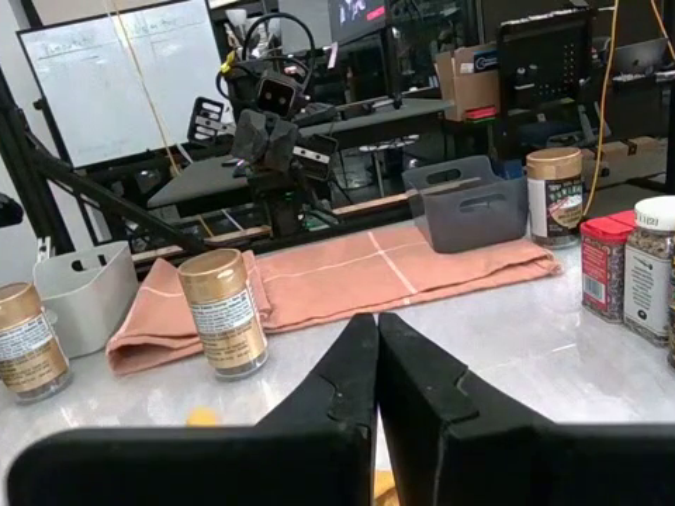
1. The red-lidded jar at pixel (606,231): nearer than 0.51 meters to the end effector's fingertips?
yes
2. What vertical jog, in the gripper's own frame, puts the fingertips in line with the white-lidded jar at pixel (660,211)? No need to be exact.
down 0.03 meters
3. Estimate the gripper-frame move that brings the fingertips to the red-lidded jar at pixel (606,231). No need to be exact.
right 0.21 meters, down 0.06 meters and forward 0.26 meters
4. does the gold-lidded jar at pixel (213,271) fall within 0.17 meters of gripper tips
no
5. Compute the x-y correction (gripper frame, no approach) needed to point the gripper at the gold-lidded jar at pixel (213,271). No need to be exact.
left 0.12 meters and down 0.09 meters
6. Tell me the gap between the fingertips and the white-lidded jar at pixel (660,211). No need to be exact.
0.32 meters
